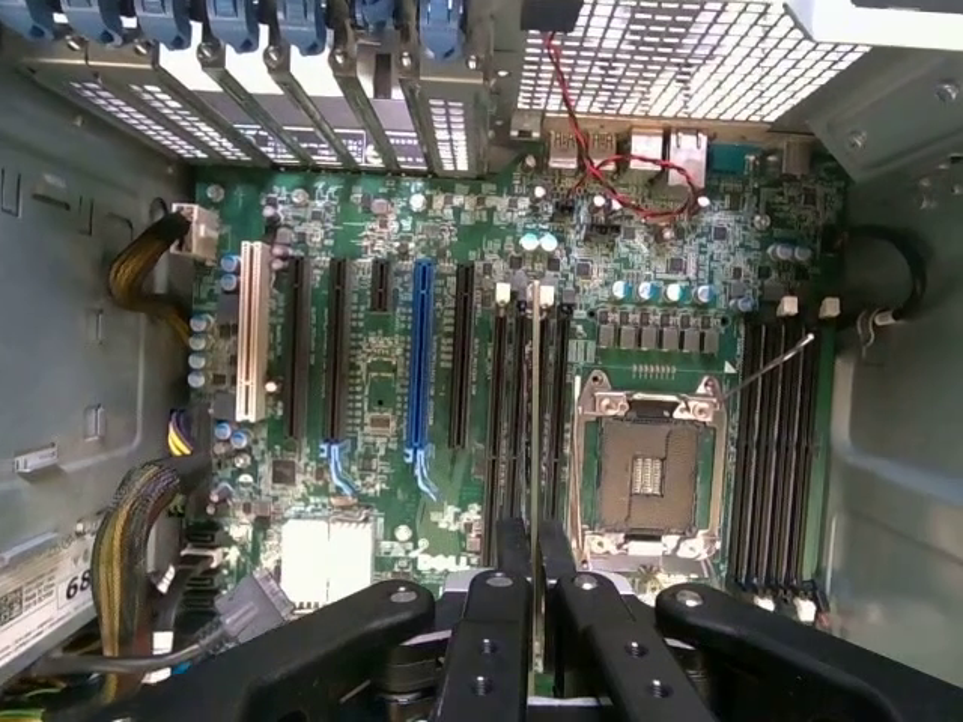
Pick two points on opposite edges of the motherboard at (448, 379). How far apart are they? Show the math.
Real size ≈ 31.8 cm
Endpoints: (191, 388), (830, 366)
Size in pixels = √((830 − 191)² + (388 − 366)²) = 639 px
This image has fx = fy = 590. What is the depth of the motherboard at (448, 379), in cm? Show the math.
Distance from the camera = focal length × real size ÷ size in pixels = 590 × 31.8 ÷ 639 = 29.4 cm
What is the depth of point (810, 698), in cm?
8.2
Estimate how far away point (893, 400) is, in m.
0.260
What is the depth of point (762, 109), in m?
0.239
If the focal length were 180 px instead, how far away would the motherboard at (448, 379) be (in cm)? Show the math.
Distance from the camera = focal length × real size ÷ size in pixels = 180 × 31.8 ÷ 639 = 9.0 cm
